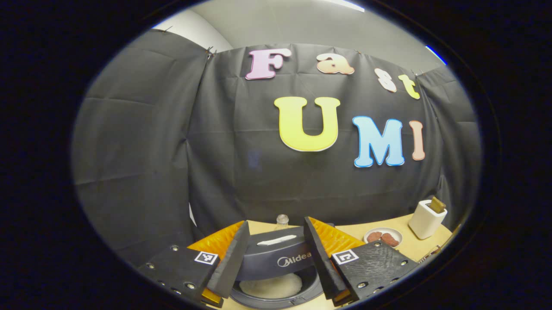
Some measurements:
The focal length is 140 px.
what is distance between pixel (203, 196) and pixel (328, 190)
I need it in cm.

74.5 cm

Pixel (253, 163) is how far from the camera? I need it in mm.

714 mm

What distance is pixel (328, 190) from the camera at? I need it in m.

0.678 m

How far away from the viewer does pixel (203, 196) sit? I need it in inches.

29.3 in

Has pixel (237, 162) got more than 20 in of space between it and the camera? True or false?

True

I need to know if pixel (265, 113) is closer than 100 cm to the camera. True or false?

True

